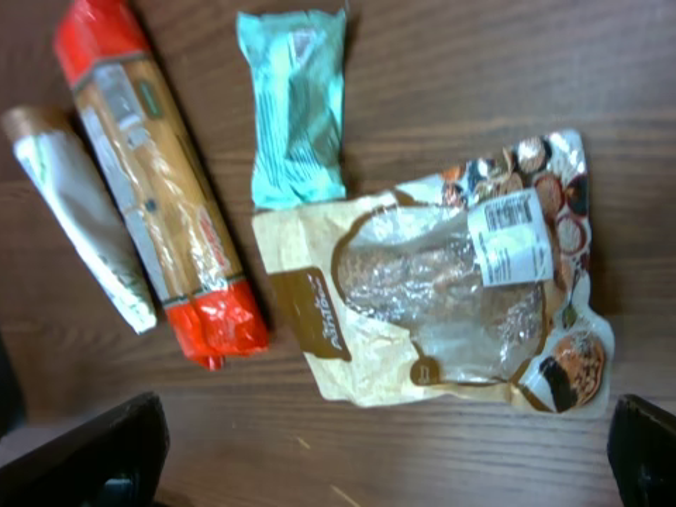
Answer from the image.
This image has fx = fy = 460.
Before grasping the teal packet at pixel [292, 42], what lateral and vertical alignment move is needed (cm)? Left 5.7cm and up 7.2cm
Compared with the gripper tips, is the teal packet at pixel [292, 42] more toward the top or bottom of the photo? Top
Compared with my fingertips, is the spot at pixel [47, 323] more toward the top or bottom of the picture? Top
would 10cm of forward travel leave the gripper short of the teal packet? Yes
